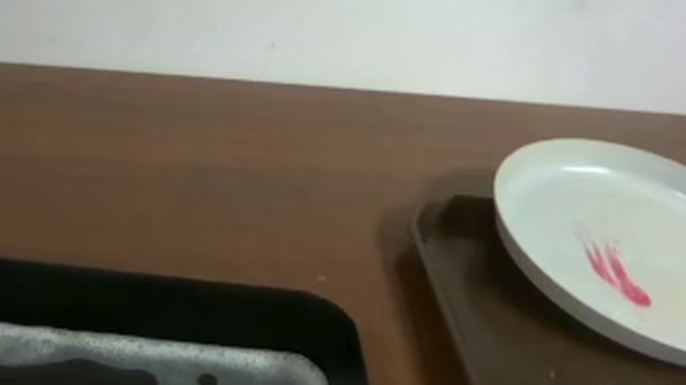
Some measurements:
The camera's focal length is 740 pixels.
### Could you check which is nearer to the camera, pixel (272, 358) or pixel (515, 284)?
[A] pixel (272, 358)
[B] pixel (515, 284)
A

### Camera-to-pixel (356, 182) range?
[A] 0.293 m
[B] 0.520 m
B

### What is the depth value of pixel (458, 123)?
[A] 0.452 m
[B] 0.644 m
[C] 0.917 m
B

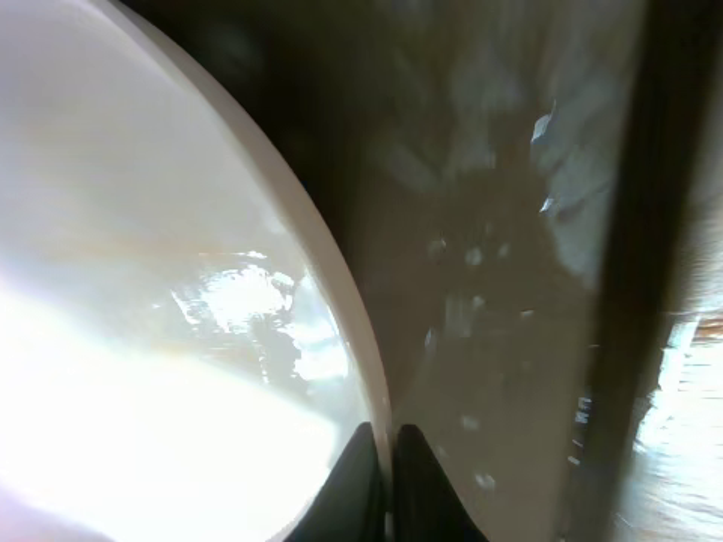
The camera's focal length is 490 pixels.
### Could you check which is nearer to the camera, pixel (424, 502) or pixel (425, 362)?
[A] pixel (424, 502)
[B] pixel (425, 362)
A

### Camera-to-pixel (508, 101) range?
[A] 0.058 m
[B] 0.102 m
B

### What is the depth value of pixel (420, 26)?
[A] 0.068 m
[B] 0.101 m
B

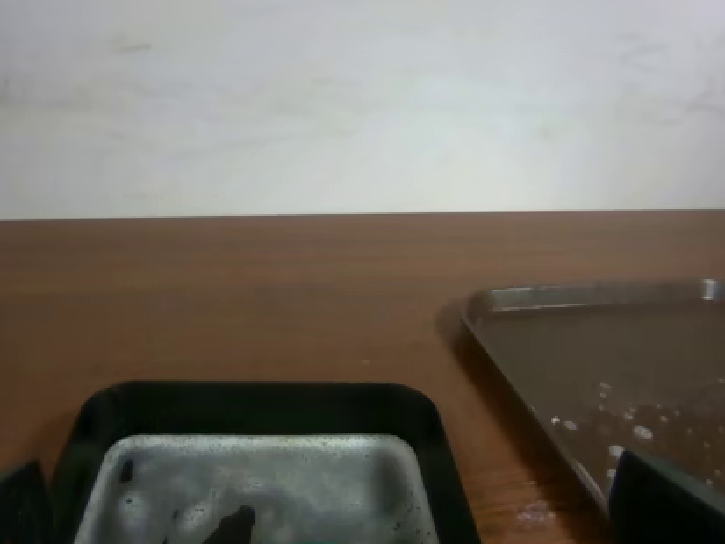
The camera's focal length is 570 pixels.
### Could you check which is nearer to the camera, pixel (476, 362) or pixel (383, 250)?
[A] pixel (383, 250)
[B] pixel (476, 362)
B

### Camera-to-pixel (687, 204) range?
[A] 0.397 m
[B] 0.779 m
B

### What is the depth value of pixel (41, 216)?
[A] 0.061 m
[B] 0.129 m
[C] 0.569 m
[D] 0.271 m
C

